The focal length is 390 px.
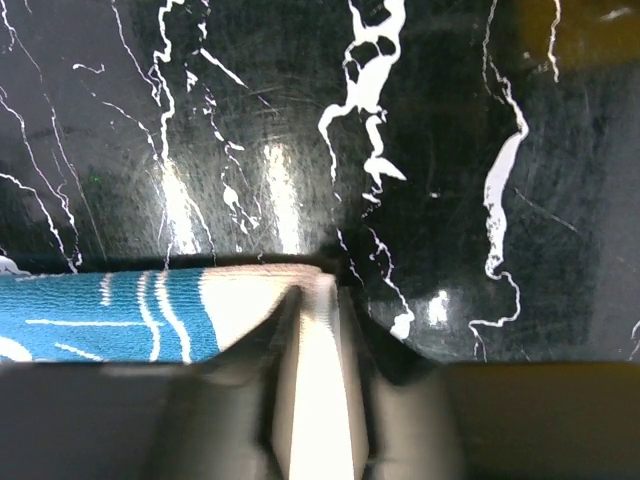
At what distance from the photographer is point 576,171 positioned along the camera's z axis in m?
0.115

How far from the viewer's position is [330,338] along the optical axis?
0.145m

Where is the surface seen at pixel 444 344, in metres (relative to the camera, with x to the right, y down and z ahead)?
(0.046, 0.039, 0.151)

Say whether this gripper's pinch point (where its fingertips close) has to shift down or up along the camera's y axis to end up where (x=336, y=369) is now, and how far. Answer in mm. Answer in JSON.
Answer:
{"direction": "down", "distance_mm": 29}

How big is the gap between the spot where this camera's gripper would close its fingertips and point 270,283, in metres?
0.019

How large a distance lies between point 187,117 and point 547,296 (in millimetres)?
140

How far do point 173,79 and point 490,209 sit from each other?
11.5cm

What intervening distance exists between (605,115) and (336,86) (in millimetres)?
77

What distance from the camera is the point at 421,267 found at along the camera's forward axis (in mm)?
140

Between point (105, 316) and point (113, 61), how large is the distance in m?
0.103

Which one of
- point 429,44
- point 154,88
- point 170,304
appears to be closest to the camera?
point 429,44

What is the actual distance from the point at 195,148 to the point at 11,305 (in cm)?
12.2

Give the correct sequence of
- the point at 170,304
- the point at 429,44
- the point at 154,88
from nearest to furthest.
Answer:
the point at 429,44 → the point at 154,88 → the point at 170,304

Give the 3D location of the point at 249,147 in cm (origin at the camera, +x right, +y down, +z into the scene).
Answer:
(-2.6, -3.4, 13.7)

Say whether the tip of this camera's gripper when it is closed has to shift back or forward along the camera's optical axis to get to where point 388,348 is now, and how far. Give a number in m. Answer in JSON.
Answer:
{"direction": "back", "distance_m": 0.063}

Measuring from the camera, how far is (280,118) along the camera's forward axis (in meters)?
0.130

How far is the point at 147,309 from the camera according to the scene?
16.3 centimetres

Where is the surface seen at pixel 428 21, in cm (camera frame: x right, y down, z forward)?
(2.9, -6.3, 10.9)

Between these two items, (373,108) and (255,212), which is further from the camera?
(255,212)

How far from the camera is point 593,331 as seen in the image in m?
0.134

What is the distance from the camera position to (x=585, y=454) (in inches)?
1.16

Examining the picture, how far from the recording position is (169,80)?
0.439 feet

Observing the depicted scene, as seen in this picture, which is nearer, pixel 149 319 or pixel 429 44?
pixel 429 44

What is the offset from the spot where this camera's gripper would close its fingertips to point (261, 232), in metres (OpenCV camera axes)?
(-0.022, -0.024, 0.000)

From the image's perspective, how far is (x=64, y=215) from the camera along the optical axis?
170 millimetres

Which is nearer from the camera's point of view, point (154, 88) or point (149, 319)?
point (154, 88)

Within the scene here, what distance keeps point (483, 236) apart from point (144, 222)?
131 mm
